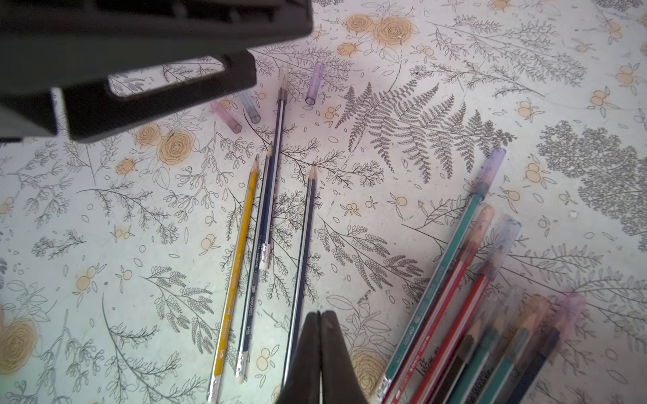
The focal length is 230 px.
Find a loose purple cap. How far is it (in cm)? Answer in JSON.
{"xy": [314, 84], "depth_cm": 23.1}
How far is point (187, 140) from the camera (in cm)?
23.7
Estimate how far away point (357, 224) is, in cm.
19.0
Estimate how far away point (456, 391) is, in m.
0.14
